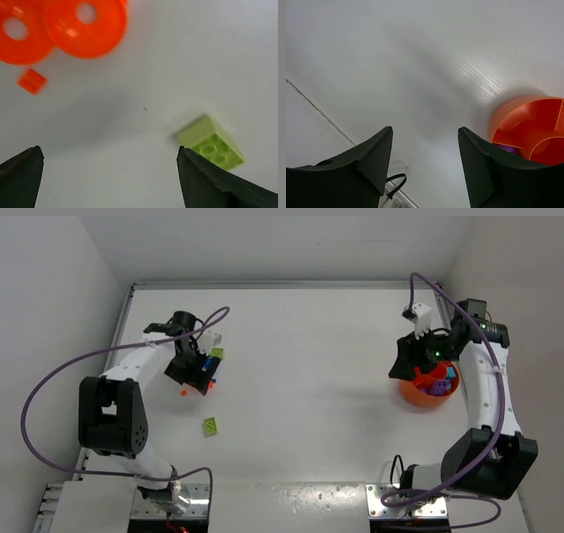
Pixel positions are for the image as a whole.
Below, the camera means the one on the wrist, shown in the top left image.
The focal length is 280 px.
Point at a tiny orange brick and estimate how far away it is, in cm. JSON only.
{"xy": [32, 79], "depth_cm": 20.0}
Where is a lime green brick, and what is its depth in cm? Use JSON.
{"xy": [212, 142], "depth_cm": 21.3}
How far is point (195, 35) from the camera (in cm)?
18.1
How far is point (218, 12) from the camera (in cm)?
17.2
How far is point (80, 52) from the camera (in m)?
0.17
